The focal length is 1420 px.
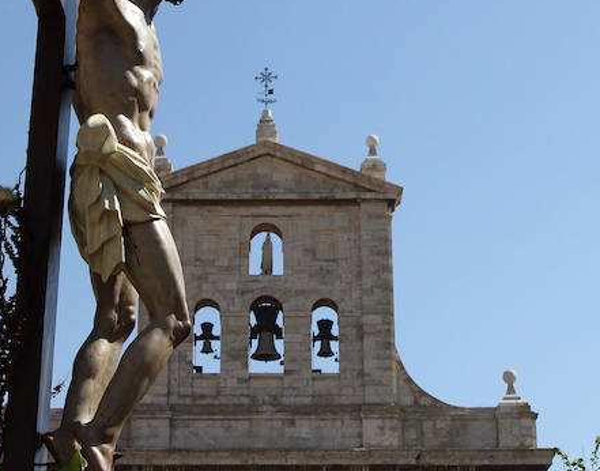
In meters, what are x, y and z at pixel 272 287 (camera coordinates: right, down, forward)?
(-0.52, 0.99, 27.06)

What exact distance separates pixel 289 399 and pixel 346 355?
143 cm

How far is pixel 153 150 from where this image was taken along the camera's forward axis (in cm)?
541

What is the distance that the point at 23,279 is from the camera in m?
4.88

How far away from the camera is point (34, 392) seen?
4.76m

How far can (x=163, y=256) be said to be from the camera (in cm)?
494

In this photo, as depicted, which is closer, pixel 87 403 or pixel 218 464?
pixel 87 403

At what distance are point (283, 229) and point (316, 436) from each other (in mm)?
4178

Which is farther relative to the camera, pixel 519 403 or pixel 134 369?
pixel 519 403

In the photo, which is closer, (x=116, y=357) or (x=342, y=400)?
(x=116, y=357)

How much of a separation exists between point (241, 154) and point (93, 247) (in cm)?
2283

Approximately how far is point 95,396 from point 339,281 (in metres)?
22.5

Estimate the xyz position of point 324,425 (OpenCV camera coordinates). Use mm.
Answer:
(449, 3455, 26153)

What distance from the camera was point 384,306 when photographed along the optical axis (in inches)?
1069

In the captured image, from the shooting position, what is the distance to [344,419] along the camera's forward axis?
26.2 m

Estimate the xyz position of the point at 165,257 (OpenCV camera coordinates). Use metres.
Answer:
(-0.47, 0.08, 4.94)

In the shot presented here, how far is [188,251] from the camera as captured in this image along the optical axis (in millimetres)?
27215

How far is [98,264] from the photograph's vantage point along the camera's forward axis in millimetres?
4953

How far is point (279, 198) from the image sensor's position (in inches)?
1091

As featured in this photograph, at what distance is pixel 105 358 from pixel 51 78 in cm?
114

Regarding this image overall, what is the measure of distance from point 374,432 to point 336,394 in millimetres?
1024
